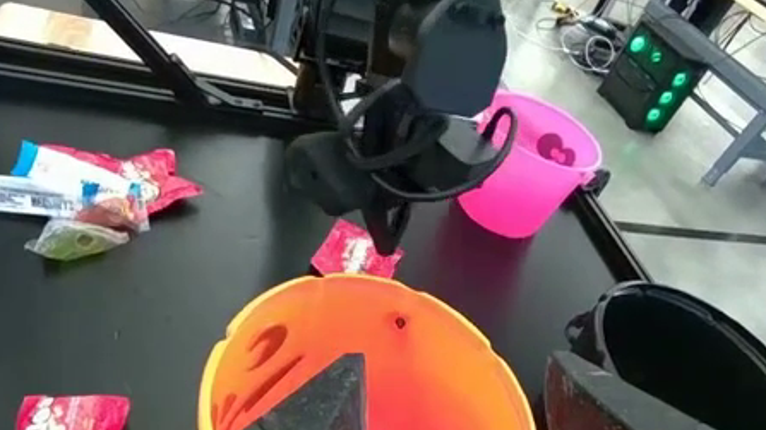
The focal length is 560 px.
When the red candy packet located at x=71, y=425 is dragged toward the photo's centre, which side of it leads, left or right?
Right

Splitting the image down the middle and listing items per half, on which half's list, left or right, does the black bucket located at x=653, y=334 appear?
Right

